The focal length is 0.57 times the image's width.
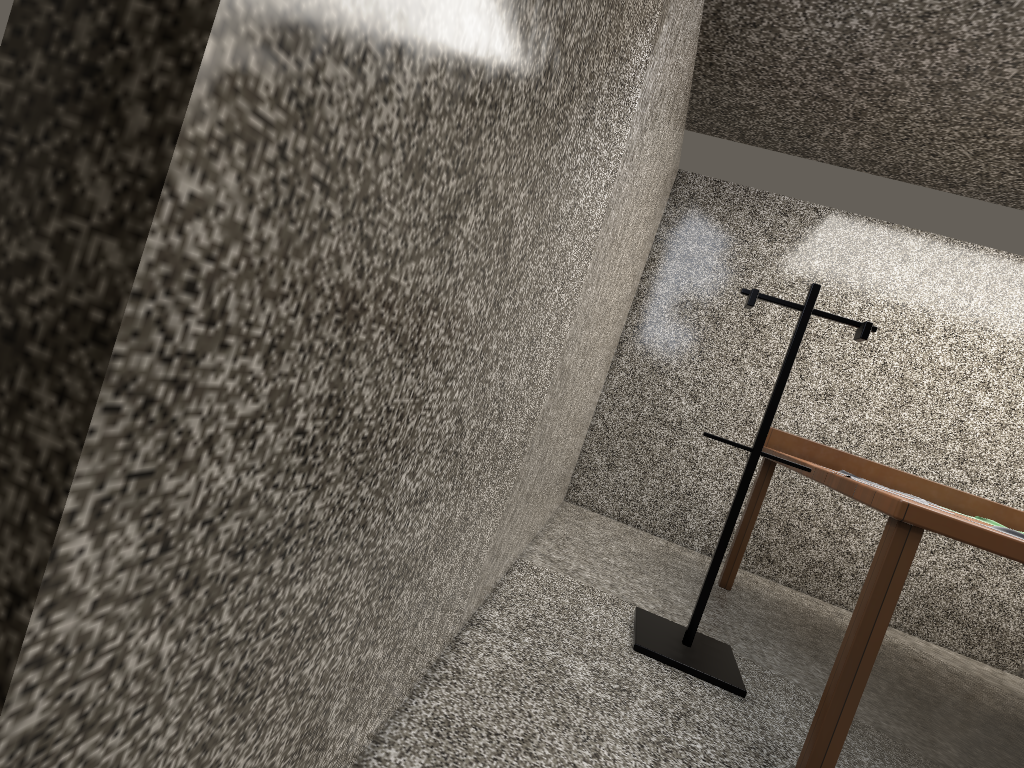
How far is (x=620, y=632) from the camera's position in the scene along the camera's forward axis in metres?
2.034

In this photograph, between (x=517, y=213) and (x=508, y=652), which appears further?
(x=508, y=652)

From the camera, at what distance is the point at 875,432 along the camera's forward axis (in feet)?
11.339

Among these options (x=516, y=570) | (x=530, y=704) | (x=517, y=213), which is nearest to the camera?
(x=517, y=213)

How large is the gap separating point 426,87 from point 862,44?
2.861m

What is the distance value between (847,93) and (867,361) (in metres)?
1.458

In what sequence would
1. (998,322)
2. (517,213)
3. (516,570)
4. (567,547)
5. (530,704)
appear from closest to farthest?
(517,213) < (530,704) < (516,570) < (567,547) < (998,322)

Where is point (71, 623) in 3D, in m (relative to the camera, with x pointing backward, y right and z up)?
(-0.346, -0.254, -0.138)

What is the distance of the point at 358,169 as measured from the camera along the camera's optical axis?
0.467m

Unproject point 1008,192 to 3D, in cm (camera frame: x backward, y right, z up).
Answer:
(-334.7, 276.9, 106.8)

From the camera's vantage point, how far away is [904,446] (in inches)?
134.73

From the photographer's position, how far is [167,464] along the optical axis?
37.6cm

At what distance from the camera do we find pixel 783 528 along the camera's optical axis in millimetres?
3548

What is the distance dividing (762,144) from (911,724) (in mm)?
3159

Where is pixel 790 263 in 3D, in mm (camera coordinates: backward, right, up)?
(-3577, 1661, 718)

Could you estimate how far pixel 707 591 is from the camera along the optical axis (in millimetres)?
2032

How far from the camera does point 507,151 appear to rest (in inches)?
30.12

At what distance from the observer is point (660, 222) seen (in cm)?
374.5

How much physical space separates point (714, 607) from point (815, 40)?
8.373 feet

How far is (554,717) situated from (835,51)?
2.930 metres

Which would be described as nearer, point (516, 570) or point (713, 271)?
point (516, 570)

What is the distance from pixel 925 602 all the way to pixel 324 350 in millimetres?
4003
